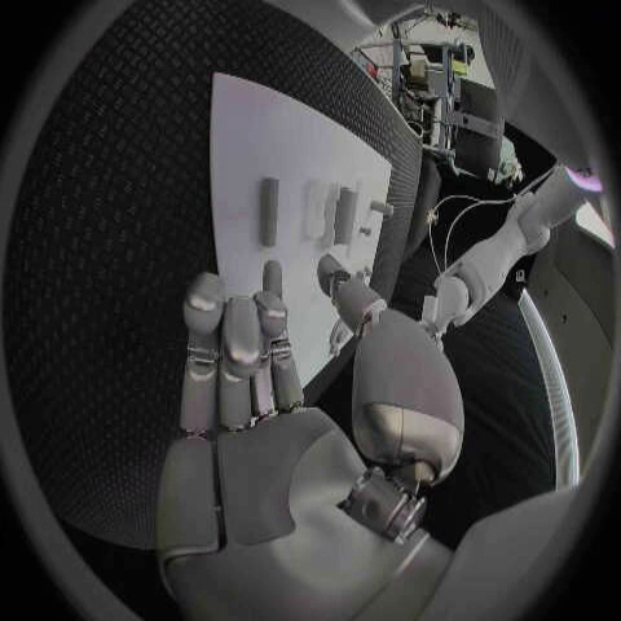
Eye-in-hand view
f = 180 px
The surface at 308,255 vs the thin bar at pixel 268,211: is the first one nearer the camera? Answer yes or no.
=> no
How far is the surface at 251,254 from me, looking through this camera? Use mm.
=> About 158 mm from the camera.
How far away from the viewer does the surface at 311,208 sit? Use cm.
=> Estimated at 19.1 cm.
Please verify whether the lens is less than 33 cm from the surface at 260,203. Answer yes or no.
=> yes
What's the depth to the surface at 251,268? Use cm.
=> Depth: 16.4 cm.
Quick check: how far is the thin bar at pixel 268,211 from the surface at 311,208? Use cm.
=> ~7.0 cm
